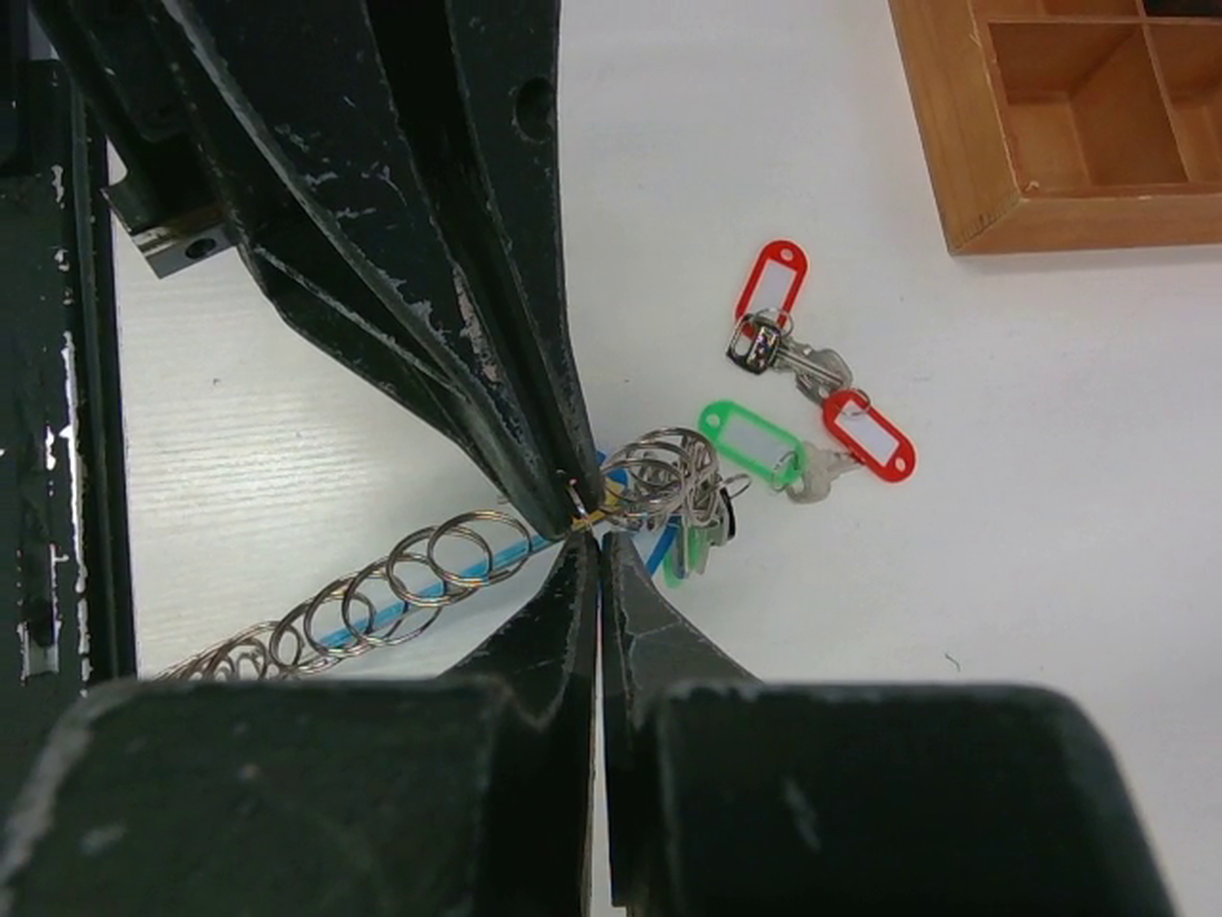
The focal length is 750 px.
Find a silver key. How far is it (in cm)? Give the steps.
Pixel: (825, 467)
Edges: (811, 503), (833, 452)
Apparent size = √((833 - 811)² + (503 - 452)²) = 56 px
True size ≈ 2.4 cm
Depth = focal length · true size / apparent size = 750 · 2.4 / 56 = 32.1 cm
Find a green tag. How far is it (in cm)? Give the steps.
Pixel: (745, 438)
Edges: (704, 413), (802, 472)
Apparent size = √((802 - 704)² + (472 - 413)²) = 114 px
True size ≈ 4.8 cm
Depth = focal length · true size / apparent size = 750 · 4.8 / 114 = 31.6 cm
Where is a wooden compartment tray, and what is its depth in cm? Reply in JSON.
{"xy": [1072, 113], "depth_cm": 37.7}
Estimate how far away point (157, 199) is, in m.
0.136
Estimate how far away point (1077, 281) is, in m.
0.360
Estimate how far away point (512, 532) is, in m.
0.287
